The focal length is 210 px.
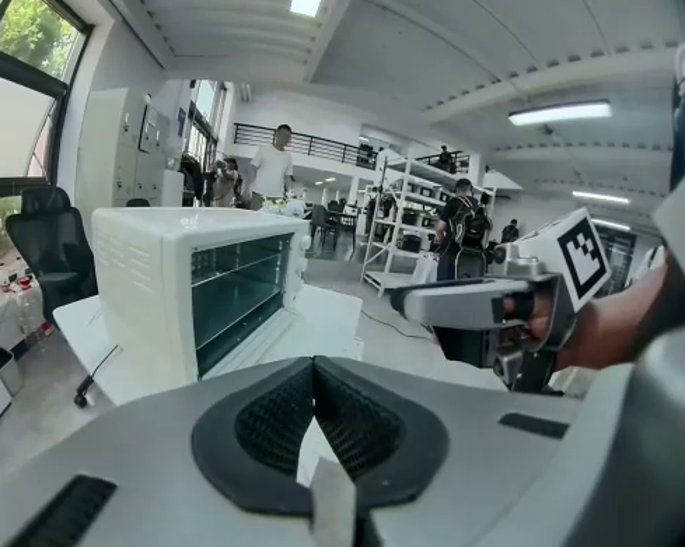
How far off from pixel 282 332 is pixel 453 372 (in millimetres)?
1726

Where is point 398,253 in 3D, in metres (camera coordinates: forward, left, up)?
(2.886, -0.773, 0.265)

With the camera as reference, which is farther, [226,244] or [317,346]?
[317,346]

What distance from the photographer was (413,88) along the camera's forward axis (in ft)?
7.396

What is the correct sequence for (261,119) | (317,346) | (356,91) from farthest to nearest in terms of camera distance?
(261,119) → (356,91) → (317,346)

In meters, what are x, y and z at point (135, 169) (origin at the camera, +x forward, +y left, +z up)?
(1.156, 1.732, 0.868)

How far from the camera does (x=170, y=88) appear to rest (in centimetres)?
171.1

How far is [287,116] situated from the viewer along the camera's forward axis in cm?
440.5

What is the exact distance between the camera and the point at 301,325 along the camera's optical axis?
55.5 cm

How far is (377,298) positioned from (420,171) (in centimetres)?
186.0

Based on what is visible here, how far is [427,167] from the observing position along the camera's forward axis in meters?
2.521

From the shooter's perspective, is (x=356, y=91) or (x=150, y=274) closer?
(x=150, y=274)

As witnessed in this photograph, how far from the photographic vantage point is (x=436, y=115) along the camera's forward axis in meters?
2.692

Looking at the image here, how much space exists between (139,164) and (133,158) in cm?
11.2

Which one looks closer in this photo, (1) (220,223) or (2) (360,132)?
(1) (220,223)

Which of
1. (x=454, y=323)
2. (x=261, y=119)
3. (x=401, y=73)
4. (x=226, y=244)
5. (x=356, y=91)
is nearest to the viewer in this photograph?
(x=454, y=323)

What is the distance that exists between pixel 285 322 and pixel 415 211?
3.009 metres

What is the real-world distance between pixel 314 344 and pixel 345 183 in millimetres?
4941

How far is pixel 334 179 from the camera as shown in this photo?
4.798m

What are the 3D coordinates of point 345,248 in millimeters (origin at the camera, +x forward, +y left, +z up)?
(4652, -67, 558)

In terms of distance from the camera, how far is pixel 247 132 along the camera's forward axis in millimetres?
4514

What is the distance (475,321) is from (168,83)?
12.652 ft

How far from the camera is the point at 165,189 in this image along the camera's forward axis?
1779mm
